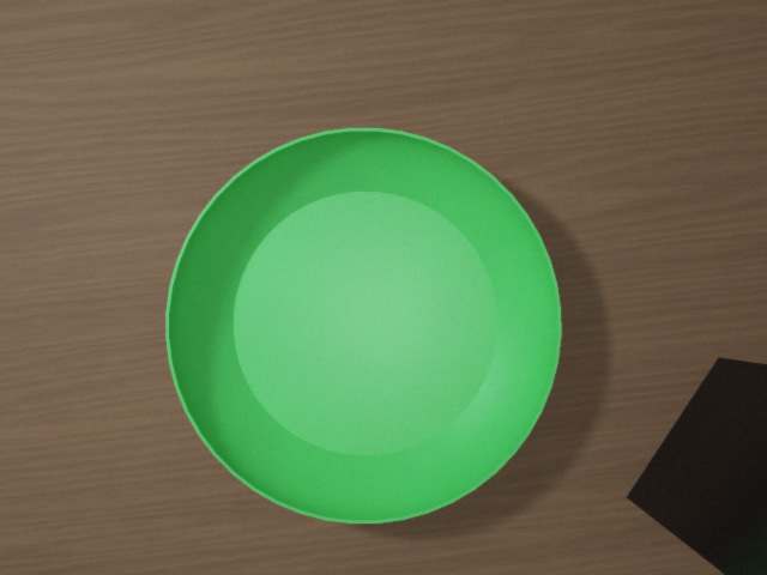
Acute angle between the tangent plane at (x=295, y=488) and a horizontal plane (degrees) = 56
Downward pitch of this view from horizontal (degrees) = 88
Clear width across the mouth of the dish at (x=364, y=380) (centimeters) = 13.7
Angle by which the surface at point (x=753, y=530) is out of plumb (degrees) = 0
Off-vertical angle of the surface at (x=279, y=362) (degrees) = 90
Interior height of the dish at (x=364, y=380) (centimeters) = 2.3
